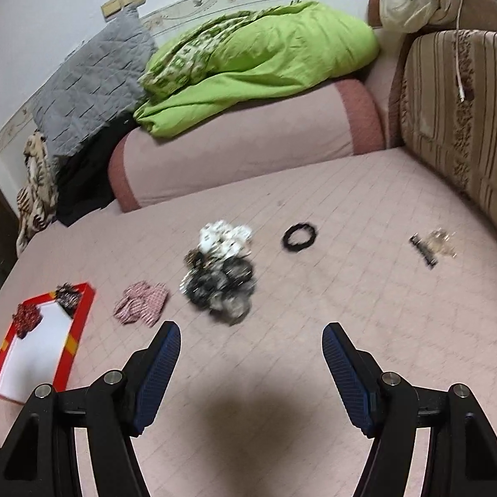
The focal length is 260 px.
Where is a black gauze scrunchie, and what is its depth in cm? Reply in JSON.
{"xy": [308, 228], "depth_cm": 42.1}
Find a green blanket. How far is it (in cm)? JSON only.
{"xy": [277, 52], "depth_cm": 48.6}
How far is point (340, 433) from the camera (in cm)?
19.4
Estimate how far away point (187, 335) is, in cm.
33.8
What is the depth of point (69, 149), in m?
0.709
